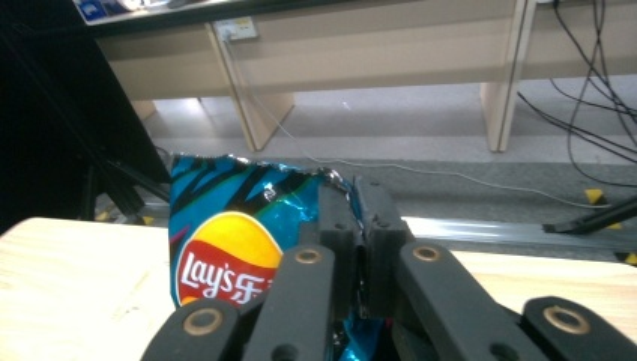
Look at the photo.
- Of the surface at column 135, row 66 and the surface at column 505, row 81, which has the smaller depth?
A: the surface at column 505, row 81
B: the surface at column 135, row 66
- A: the surface at column 505, row 81
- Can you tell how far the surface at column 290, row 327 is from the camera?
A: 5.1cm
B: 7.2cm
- A: 5.1cm
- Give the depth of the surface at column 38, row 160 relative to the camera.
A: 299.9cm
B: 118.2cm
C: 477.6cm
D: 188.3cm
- B: 118.2cm
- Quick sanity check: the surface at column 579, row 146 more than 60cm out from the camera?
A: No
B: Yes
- B: Yes
